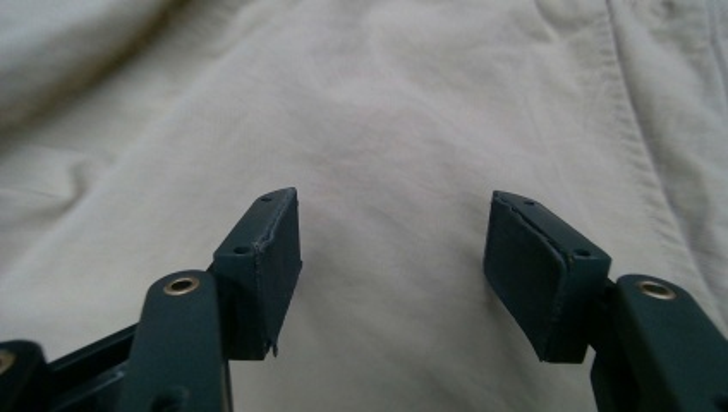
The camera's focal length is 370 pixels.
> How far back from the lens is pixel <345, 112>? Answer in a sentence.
Its depth is about 0.163 m.
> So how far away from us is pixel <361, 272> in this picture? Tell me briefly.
About 0.141 m.
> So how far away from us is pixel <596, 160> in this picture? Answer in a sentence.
It's roughly 0.148 m from the lens.
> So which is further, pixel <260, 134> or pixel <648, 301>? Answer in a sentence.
That's pixel <260, 134>.
